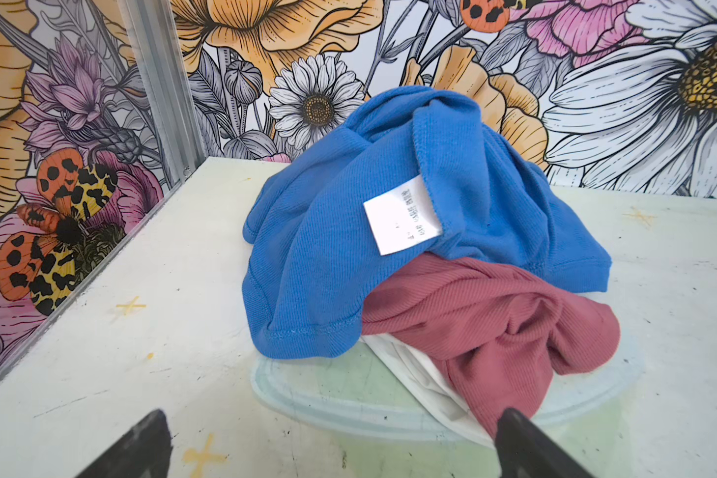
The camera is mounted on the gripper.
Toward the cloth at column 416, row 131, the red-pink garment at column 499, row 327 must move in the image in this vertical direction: up.
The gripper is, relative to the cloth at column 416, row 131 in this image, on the left.
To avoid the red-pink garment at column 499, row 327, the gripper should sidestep left.
